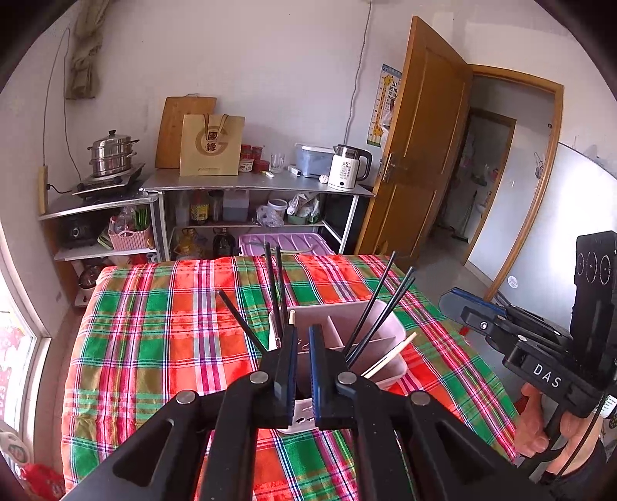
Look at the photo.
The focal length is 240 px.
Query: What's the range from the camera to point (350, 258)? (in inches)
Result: 25.8 inches
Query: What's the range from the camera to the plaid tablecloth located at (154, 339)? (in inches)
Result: 12.5 inches
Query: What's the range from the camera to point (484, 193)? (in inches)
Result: 114.6 inches
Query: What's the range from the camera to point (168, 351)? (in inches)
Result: 12.2 inches
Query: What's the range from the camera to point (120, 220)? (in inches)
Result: 34.5 inches
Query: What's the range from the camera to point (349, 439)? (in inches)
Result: 10.0 inches
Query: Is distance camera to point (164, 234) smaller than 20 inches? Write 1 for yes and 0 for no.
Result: 0
